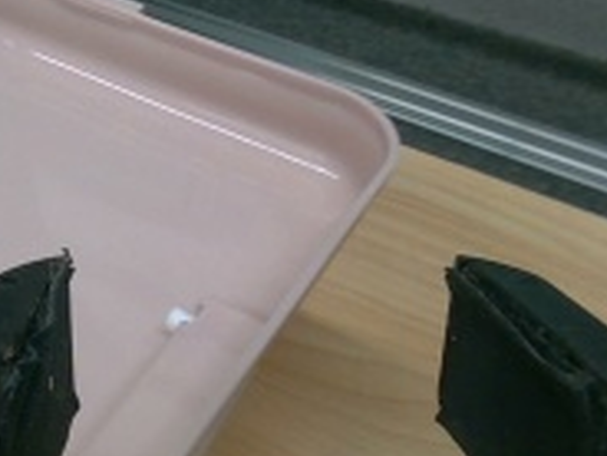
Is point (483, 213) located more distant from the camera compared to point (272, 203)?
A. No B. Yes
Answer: B
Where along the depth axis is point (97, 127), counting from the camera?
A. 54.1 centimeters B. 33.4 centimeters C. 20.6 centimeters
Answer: C
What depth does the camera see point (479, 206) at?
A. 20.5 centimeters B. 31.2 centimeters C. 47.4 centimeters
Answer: B
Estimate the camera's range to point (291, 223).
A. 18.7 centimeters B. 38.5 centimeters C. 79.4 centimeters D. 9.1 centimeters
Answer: A
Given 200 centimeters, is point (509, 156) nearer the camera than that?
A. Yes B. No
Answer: A
